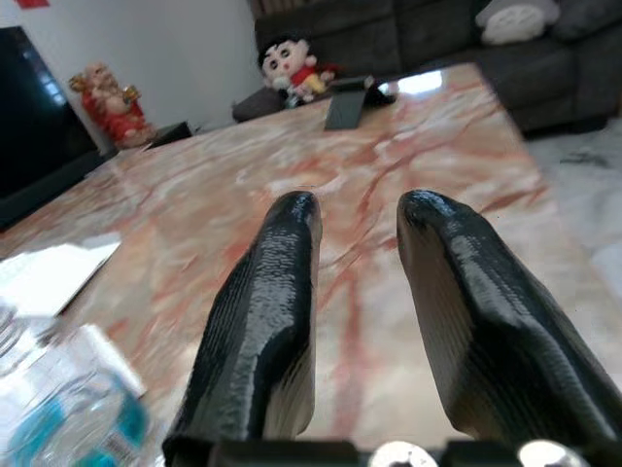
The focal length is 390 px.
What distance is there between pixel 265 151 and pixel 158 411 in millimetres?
453

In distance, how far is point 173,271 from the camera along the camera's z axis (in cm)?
38.7

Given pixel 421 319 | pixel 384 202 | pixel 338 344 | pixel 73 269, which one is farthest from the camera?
pixel 73 269

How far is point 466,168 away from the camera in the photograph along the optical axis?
14.67 inches

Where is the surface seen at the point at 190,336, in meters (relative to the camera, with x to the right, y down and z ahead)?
(-0.087, 0.078, 0.295)

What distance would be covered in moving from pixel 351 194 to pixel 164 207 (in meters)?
0.294

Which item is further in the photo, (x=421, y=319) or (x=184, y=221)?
(x=184, y=221)

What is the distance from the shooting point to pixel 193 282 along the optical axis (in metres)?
0.358

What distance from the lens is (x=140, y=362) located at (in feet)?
0.940

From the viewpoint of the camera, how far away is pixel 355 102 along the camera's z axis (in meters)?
0.584

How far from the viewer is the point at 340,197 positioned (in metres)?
0.404

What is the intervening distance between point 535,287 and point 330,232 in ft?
0.961

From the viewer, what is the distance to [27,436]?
0.161 meters

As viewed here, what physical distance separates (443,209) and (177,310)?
0.292 metres

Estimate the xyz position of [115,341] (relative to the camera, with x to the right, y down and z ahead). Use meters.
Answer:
(-0.155, 0.089, 0.319)

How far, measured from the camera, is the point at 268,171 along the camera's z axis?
543mm

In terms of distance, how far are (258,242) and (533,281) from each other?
46 millimetres

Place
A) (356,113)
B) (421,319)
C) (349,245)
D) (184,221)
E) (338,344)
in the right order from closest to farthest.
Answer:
(421,319) → (338,344) → (349,245) → (184,221) → (356,113)

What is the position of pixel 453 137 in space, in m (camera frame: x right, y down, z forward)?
(0.165, -0.106, 0.442)

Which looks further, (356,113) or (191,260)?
(356,113)

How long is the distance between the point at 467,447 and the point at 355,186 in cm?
37.6

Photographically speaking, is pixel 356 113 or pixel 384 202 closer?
pixel 384 202

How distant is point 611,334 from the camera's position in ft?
0.630
